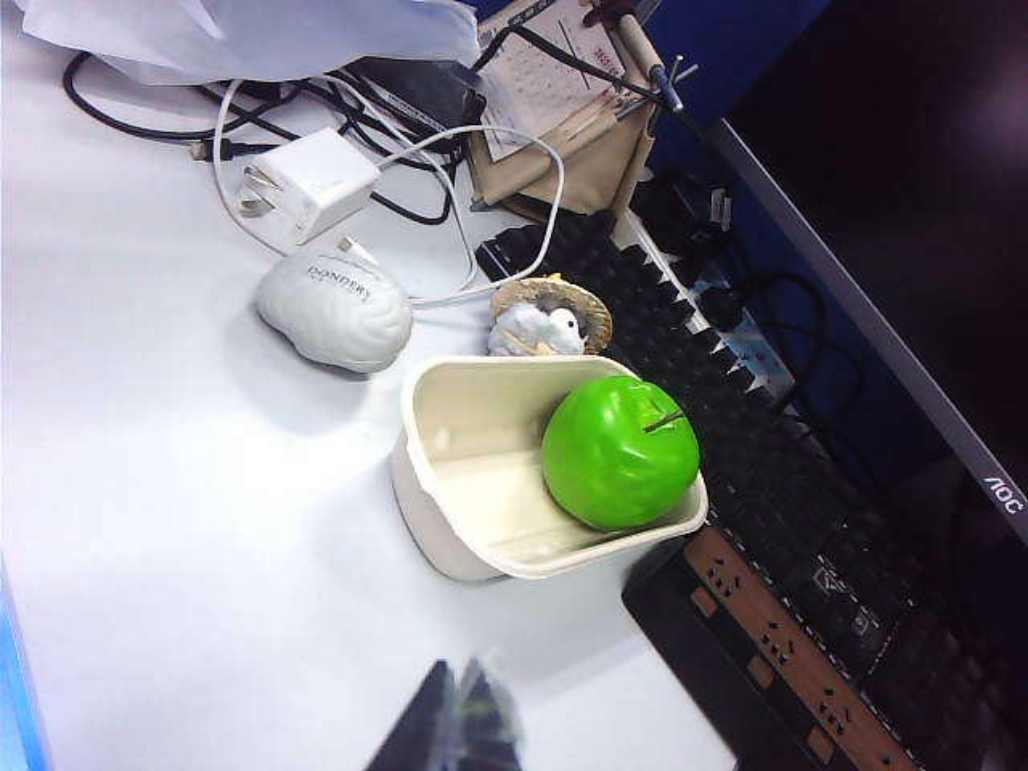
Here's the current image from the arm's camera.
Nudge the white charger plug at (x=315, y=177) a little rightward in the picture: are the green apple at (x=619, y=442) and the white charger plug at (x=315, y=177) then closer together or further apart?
Closer together
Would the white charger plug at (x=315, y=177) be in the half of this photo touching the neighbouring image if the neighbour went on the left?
Yes
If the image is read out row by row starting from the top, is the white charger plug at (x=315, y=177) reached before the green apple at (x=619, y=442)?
Yes
